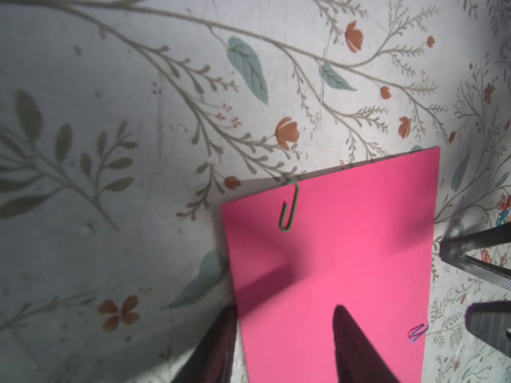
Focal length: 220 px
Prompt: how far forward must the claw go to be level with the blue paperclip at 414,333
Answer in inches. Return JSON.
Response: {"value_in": 1.8}

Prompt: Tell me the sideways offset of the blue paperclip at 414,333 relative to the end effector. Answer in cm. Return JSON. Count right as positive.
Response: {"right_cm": 10.5}

